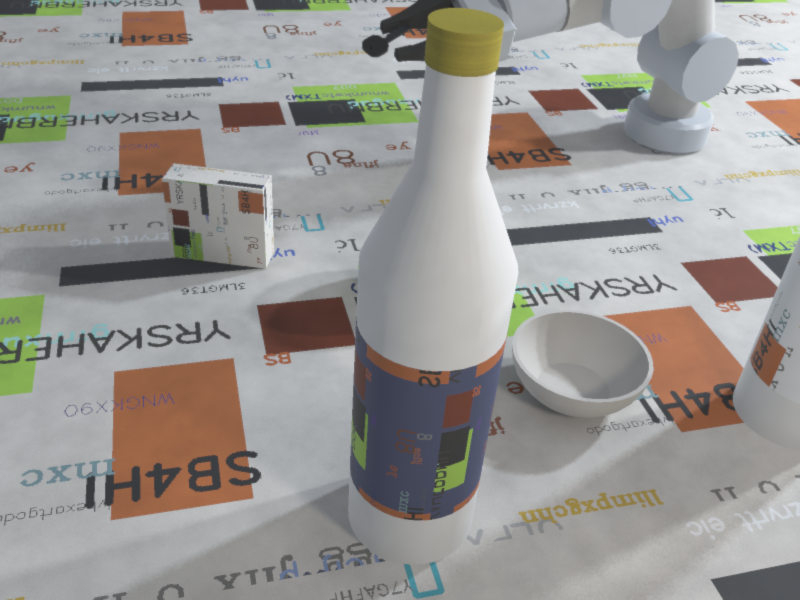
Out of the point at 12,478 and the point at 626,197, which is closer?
the point at 12,478

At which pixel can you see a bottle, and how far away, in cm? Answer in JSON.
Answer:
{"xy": [433, 312], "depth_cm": 36.7}

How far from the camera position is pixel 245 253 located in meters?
0.692

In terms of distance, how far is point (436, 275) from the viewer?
0.362 m

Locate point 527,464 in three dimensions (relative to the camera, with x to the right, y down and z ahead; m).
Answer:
(0.084, 0.108, 0.545)

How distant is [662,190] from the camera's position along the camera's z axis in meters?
0.853

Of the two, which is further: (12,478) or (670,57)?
(670,57)

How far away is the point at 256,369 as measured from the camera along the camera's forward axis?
1.970 feet

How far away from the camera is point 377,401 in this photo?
41.3 cm

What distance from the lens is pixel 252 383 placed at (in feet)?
1.931

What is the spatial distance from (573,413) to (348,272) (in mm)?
238

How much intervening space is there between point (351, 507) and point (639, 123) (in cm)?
61.1

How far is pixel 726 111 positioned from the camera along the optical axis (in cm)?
102.5

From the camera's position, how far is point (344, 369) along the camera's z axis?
606mm

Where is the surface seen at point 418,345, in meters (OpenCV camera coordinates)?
(0.008, 0.021, 0.380)

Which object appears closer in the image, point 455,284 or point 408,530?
point 455,284

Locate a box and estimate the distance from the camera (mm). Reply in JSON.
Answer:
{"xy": [219, 215], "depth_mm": 672}

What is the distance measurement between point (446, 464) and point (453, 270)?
119 mm

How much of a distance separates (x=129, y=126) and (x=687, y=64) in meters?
0.588
